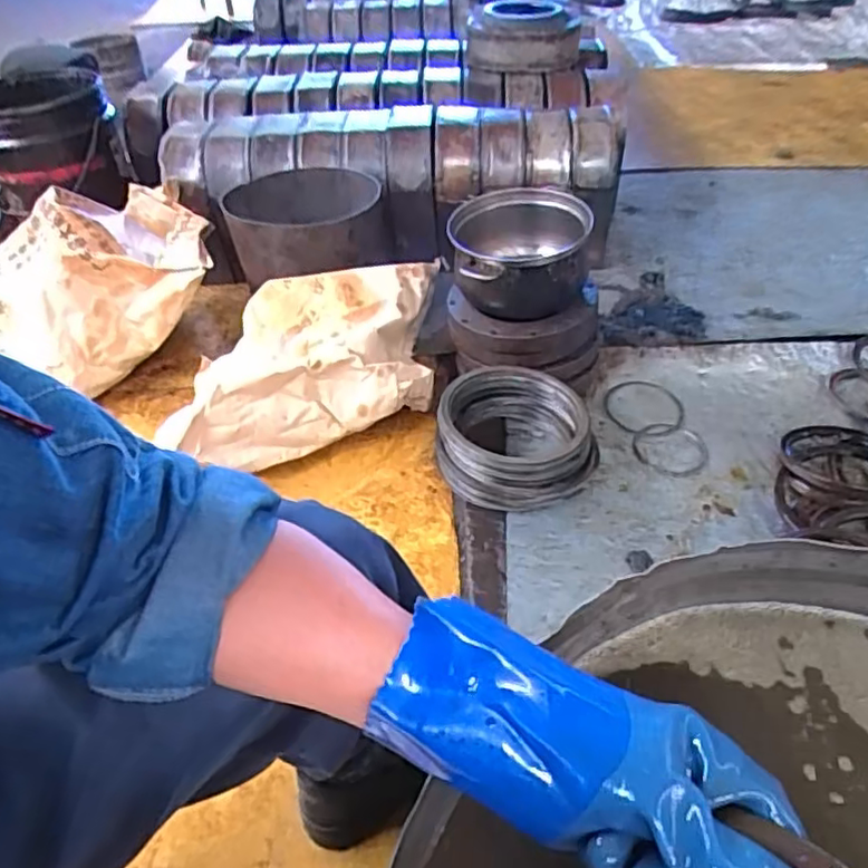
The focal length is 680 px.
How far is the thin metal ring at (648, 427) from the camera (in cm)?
110.6
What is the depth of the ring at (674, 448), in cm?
104.9
